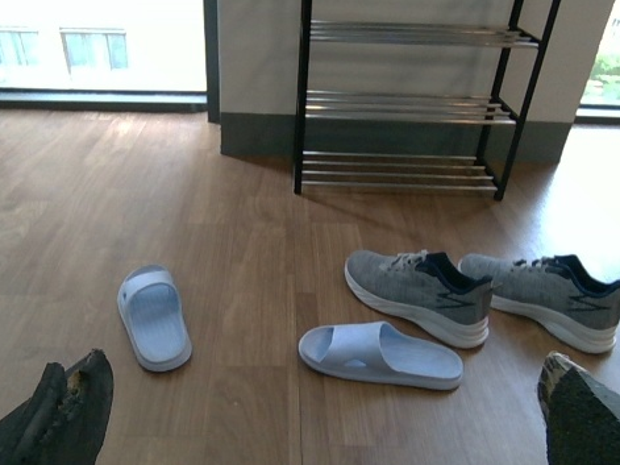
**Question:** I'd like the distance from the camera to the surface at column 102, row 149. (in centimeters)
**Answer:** Close to 143.3 centimetres.

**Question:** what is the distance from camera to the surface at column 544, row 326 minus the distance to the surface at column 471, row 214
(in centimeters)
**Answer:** That's about -32.7 centimetres.

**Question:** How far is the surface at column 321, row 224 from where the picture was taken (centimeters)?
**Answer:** It's about 110.4 centimetres away.

